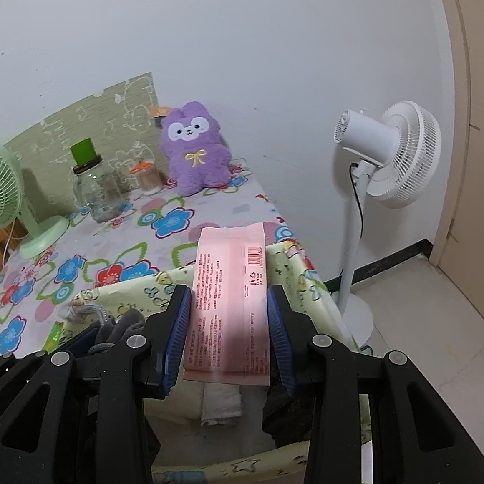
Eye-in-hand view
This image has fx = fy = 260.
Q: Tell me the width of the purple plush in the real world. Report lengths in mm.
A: About 124 mm.
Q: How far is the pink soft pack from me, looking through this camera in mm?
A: About 109 mm.
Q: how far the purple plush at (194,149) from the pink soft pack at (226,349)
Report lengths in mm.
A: About 472 mm.
